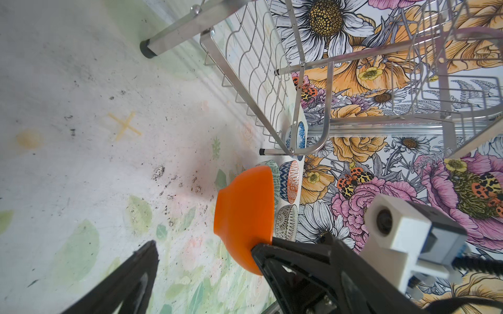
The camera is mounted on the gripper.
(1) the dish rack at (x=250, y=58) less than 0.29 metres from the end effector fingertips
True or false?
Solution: false
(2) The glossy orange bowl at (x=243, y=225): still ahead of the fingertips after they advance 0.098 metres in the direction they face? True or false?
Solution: false
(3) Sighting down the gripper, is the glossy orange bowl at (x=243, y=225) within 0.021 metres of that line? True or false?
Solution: false
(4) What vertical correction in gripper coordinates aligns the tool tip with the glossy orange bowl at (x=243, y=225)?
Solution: 0.045 metres down
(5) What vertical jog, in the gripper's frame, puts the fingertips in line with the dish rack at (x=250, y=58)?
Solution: 0.085 metres up
